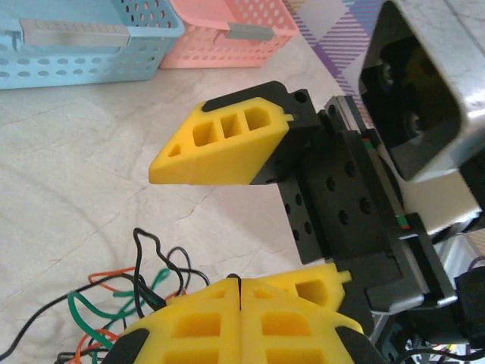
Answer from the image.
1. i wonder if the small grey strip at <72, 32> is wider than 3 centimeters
nope
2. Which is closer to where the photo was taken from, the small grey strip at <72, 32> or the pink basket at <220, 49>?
small grey strip
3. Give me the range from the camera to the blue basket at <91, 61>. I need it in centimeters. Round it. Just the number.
27
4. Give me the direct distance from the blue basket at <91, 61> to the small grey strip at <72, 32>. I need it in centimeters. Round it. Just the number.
5
